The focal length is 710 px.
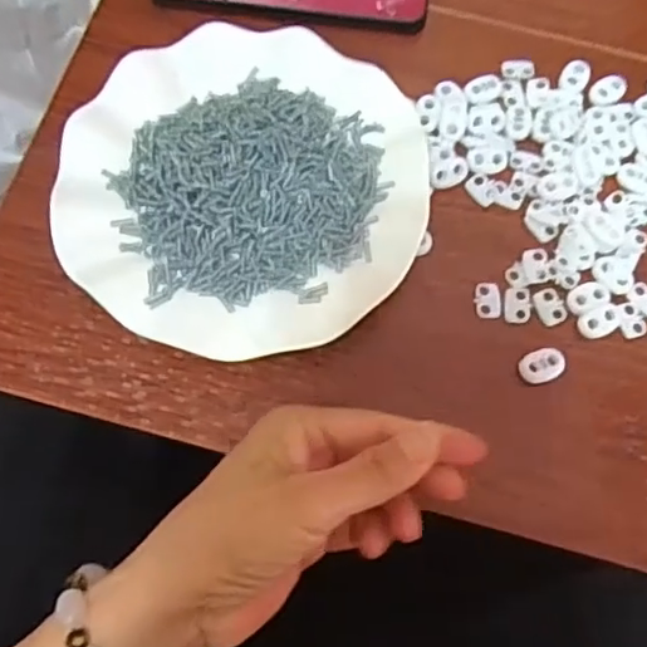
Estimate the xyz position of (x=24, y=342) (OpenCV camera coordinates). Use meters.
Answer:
(-0.152, 0.010, 0.362)

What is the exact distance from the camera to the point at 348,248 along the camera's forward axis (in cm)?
36.2

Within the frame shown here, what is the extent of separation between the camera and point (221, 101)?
15.06 inches

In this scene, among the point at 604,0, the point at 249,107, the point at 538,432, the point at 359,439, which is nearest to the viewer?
the point at 359,439

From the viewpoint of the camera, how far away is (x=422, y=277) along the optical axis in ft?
1.214

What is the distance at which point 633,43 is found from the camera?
423mm

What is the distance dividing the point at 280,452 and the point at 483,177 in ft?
0.659

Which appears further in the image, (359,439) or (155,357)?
(155,357)

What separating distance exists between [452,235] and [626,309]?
0.318ft

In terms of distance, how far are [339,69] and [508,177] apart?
110mm

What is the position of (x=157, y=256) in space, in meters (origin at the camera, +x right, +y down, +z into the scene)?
(-0.084, -0.034, 0.360)

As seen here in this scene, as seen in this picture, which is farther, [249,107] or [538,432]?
[249,107]

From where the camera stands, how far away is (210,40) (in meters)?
0.388

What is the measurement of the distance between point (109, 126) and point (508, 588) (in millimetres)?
343

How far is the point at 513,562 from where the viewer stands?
1.380ft

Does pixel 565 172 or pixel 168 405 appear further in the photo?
pixel 565 172

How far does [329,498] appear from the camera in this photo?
26.5cm

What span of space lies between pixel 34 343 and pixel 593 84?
340 millimetres

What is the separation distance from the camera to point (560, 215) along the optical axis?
38.4 centimetres

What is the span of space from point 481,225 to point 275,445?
0.180 meters

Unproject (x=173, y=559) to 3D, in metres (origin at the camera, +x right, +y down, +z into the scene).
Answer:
(-0.054, 0.085, 0.258)

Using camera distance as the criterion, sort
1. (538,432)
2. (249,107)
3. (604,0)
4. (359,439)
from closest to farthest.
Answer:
(359,439) → (538,432) → (249,107) → (604,0)

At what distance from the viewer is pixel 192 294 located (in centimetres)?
35.6
